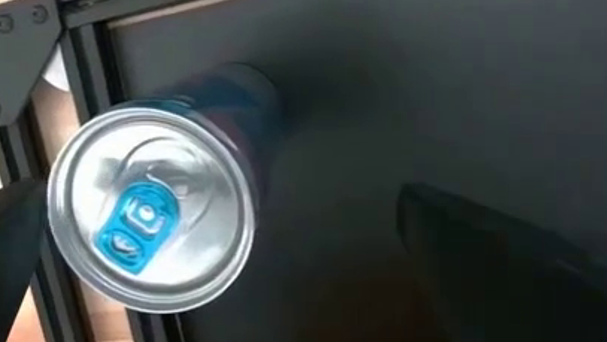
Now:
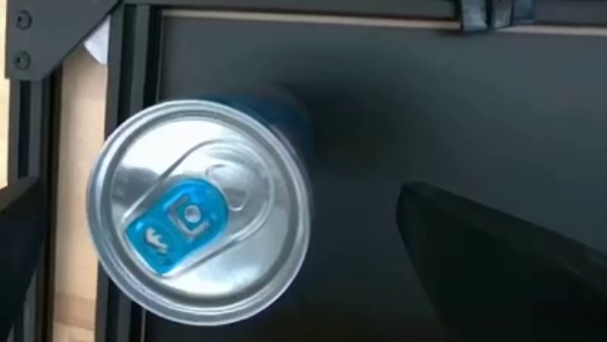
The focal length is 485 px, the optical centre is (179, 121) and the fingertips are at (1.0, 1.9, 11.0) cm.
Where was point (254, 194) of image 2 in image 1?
[196, 181]
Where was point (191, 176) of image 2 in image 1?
[137, 178]
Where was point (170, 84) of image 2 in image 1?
[135, 91]
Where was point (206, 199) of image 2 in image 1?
[155, 196]
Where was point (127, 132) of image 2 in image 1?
[71, 152]
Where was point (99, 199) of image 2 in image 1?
[64, 219]
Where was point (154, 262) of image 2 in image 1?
[127, 264]
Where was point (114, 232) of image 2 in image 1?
[85, 246]
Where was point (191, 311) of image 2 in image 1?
[173, 300]
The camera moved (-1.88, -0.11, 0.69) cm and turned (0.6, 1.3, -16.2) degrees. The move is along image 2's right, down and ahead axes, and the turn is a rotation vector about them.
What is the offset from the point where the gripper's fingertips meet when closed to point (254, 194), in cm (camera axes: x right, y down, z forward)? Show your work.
Match in image 1: (196, 181)
Lens distortion: small
Without the rotation = (196, 181) rotated by (-0.6, -1.3, 16.2) degrees = (167, 187)
Disparity in x = 167 - 254 = -87 px
Pixels from centre = 167 - 179 = -12 px
Depth = (focal length · move right - pixels from centre · move ahead) / disparity = (485 · (-1.88) - (-12) · 0.69) / (-87) = (-911.8 - (-8.28)) / (-87) = -903.52 / (-87) = 10.4 cm
Right of the camera = (x - centre x) · depth / focal length = (254 - 179) · 10.4 / 485 = 1.6 cm
Down from the camera = (y - centre y) · depth / focal length = (194 - 121) · 10.4 / 485 = 1.6 cm
Offset = (right, down, depth) - fingertips = (1.6, 1.6, 10.4) - (1.0, 1.9, 11.0) = (0.6, -0.3, -0.6) cm
If I closed now, would that point be between the fingertips? yes
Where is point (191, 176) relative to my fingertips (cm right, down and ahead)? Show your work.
Match in image 1: (137, 178)
Lens distortion: small
Without the rotation = (137, 178) rotated by (-0.6, -1.3, 16.2) degrees = (111, 168)
Disparity in x = 111 - 191 = -80 px
Pixels from centre = 111 - 179 = -68 px
Depth = (focal length · move right - pixels from centre · move ahead) / disparity = (485 · (-1.88) - (-68) · 0.69) / (-80) = (-911.8 - (-46.92)) / (-80) = -864.88 / (-80) = 10.8 cm
Right of the camera = (x - centre x) · depth / focal length = (191 - 179) · 10.8 / 485 = 0.3 cm
Down from the camera = (y - centre y) · depth / focal length = (176 - 121) · 10.8 / 485 = 1.2 cm
Offset = (right, down, depth) - fingertips = (0.3, 1.2, 10.8) - (1.0, 1.9, 11.0) = (-0.7, -0.7, -0.2) cm
If I closed now, would that point be between the fingertips? yes
